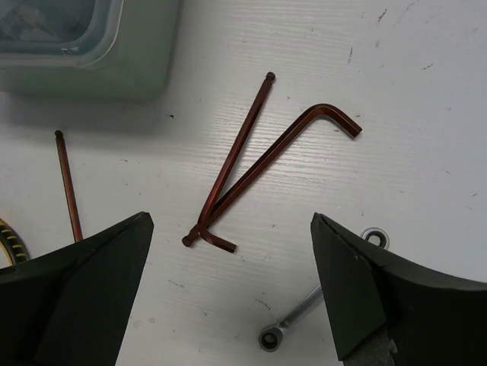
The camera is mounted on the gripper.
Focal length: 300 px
> From the camera's view, would pushing the crossed hex keys near <257, 169> on its right side make it slide toward the brown hex key near <67, 187>? Answer in JSON.
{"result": "yes"}
> Setting something down next to the crossed hex keys near <257, 169> but not between the crossed hex keys near <257, 169> and the brown hex key near <67, 187>, which side of the crossed hex keys near <257, 169> should it go, left or right? Answer in JSON.
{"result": "right"}
